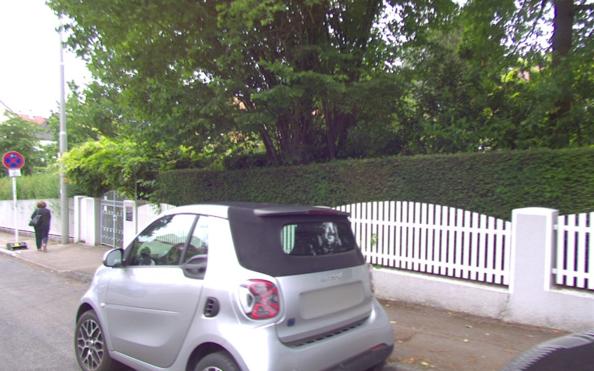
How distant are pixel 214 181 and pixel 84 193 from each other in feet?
26.0

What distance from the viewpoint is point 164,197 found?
37.6ft

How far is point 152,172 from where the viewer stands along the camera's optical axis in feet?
39.5

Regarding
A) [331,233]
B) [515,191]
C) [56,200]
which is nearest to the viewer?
[331,233]

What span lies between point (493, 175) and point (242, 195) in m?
5.35

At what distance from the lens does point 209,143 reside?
9.80m

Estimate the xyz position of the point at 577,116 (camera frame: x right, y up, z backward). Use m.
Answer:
(4.68, 1.12, -6.64)

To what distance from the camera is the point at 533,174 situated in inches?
195

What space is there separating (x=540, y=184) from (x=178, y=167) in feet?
33.8

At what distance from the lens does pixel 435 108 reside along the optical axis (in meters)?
7.51

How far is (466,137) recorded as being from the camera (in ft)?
22.4

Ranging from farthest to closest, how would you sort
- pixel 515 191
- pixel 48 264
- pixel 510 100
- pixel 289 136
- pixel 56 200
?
1. pixel 56 200
2. pixel 48 264
3. pixel 289 136
4. pixel 510 100
5. pixel 515 191

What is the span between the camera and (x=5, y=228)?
75.0 ft

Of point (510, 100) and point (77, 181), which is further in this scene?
point (77, 181)

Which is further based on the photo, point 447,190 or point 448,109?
point 448,109

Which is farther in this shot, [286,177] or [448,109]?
[286,177]

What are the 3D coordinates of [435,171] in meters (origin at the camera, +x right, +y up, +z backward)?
(1.99, 0.20, -5.83)

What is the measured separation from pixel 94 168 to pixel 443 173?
1009 centimetres

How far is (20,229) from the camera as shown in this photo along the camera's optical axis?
20.7 m

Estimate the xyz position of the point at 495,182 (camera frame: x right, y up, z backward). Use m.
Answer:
(2.62, 0.04, -5.30)

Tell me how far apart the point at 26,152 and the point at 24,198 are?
37.0m

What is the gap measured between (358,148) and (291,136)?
1.50 metres

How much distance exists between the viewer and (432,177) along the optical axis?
5843 millimetres
